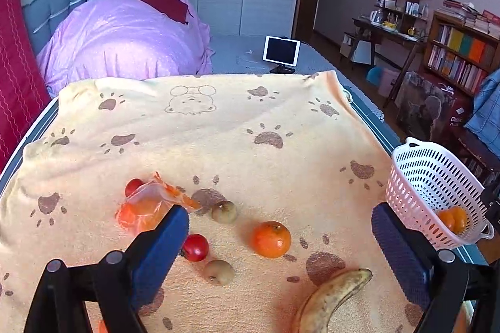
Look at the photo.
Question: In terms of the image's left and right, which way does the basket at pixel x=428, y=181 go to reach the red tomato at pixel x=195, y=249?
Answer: Left

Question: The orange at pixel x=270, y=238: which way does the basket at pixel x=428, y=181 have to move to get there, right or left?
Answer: Left

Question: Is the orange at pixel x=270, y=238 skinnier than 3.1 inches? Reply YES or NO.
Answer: YES

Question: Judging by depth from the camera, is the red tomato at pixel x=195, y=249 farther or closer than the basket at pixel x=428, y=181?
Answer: Closer

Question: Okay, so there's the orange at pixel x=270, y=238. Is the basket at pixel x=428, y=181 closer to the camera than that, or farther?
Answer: Farther

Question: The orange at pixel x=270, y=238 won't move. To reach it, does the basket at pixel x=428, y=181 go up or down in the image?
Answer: Down

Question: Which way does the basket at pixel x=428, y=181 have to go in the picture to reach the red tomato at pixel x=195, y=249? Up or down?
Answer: Down

